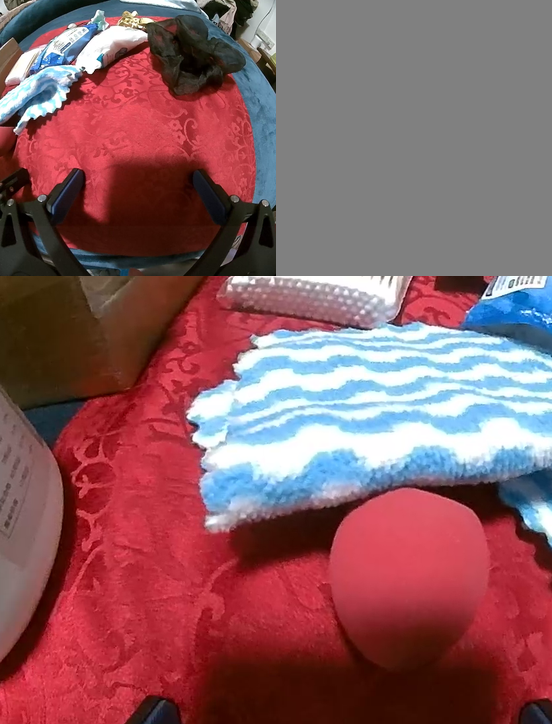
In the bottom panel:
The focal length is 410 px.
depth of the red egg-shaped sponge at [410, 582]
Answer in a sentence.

The depth of the red egg-shaped sponge at [410, 582] is 3.0 inches.

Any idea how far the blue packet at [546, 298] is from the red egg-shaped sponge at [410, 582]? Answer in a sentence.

The distance of the blue packet at [546, 298] from the red egg-shaped sponge at [410, 582] is about 5.0 inches.

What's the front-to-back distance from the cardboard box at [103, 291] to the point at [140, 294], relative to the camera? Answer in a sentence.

The extra depth of the point at [140, 294] over the cardboard box at [103, 291] is 0.9 inches.

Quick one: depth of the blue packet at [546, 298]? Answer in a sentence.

Along the camera's viewing axis, the blue packet at [546, 298] is 4.6 inches out.

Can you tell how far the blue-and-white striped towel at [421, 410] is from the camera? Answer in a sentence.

The z-distance from the camera to the blue-and-white striped towel at [421, 410] is 3.6 inches.

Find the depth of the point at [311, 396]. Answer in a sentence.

The distance between the lens and the point at [311, 396] is 4.2 inches.

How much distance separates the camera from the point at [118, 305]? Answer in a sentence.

The distance from the camera to the point at [118, 305] is 5.4 inches.

